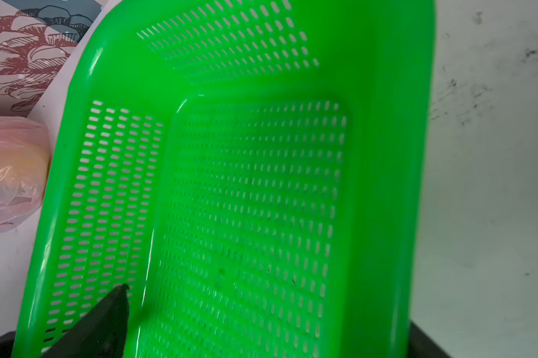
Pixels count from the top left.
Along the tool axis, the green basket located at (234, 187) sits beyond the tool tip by 11.4 centimeters.
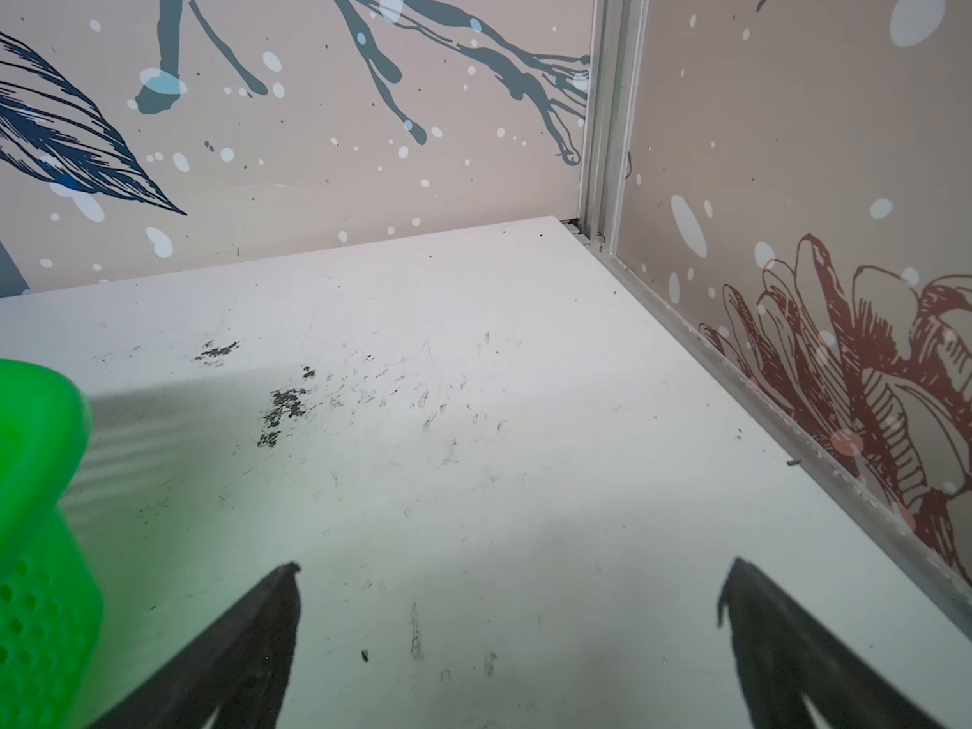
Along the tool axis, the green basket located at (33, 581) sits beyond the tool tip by 3.1 centimeters.
